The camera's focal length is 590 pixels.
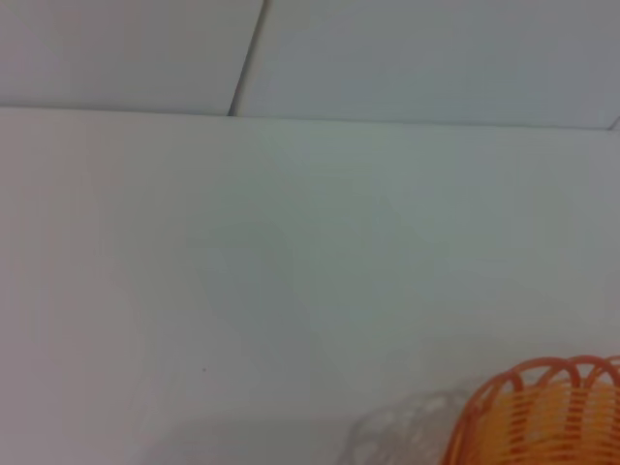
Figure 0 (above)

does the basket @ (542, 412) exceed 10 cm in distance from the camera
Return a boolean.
True

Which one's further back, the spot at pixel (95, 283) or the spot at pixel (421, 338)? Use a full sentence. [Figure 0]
Of the spot at pixel (95, 283) and the spot at pixel (421, 338), the one farther from the camera is the spot at pixel (421, 338).

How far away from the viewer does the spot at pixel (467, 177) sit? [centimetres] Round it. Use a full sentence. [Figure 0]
The z-distance from the camera to the spot at pixel (467, 177) is 41 cm.

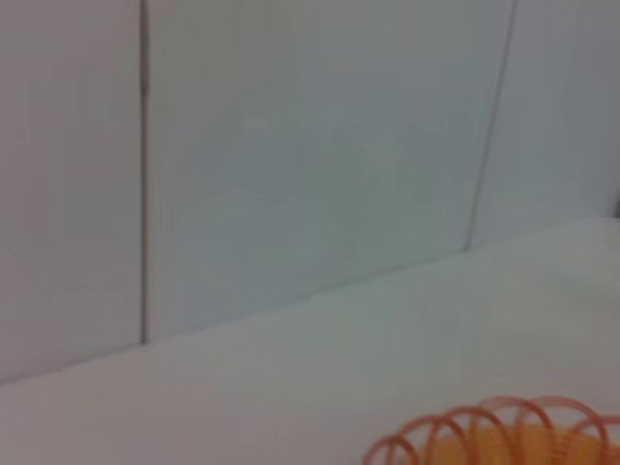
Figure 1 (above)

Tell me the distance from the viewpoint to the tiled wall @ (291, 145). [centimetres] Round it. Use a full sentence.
The distance from the camera to the tiled wall @ (291, 145) is 45 cm.

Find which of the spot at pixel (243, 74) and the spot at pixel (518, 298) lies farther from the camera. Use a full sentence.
Measured from the camera, the farther of the spot at pixel (243, 74) and the spot at pixel (518, 298) is the spot at pixel (518, 298).

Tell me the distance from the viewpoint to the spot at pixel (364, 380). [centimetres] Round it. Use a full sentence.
The spot at pixel (364, 380) is at a depth of 40 cm.

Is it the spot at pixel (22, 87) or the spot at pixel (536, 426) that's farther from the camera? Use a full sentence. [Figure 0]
Of the spot at pixel (22, 87) and the spot at pixel (536, 426), the one farther from the camera is the spot at pixel (22, 87).

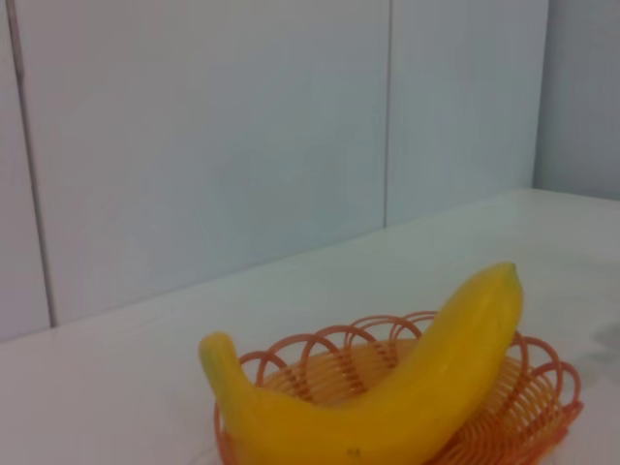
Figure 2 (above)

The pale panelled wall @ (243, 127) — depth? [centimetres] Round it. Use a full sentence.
The pale panelled wall @ (243, 127) is at a depth of 51 cm.

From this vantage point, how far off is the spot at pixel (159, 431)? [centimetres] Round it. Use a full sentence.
Relative to the camera, the spot at pixel (159, 431) sits at a depth of 32 cm.

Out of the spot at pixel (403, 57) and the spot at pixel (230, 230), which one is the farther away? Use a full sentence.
Between the spot at pixel (403, 57) and the spot at pixel (230, 230), the one lying at greater depth is the spot at pixel (403, 57).

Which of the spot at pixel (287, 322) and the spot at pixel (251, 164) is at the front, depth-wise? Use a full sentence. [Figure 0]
Weighing the spot at pixel (287, 322) against the spot at pixel (251, 164) for camera distance, the nearer is the spot at pixel (287, 322).

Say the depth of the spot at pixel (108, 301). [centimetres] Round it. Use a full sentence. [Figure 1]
The distance from the camera to the spot at pixel (108, 301) comes out to 40 cm.

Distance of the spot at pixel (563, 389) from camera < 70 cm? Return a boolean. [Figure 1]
True

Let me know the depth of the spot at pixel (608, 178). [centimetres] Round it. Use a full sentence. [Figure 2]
The image puts the spot at pixel (608, 178) at a depth of 86 cm.

